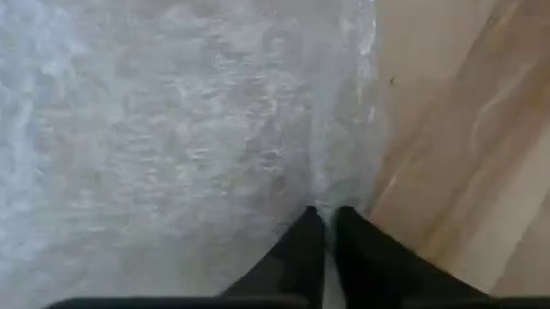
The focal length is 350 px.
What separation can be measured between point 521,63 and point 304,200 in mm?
90

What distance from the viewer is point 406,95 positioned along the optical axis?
11.8 centimetres

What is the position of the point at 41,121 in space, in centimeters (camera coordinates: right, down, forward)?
(-6.8, -1.0, 10.8)

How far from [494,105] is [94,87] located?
0.130m

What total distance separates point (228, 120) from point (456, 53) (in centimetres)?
8.3

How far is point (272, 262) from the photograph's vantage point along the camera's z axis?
67mm

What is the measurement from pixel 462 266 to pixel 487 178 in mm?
31

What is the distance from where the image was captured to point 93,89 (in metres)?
0.108

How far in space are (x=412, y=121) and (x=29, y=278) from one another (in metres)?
0.129

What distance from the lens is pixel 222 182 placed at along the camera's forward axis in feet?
0.357

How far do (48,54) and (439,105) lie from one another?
0.409 ft

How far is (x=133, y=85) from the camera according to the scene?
4.28 inches

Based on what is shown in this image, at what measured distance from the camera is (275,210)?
110 mm

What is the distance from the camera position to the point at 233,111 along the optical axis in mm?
109

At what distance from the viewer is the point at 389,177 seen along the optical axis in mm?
116

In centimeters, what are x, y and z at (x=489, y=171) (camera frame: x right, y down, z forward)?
(7.4, 0.6, 11.6)

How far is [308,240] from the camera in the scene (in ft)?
0.256

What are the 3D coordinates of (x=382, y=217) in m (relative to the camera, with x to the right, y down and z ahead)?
(0.036, 0.021, 0.115)
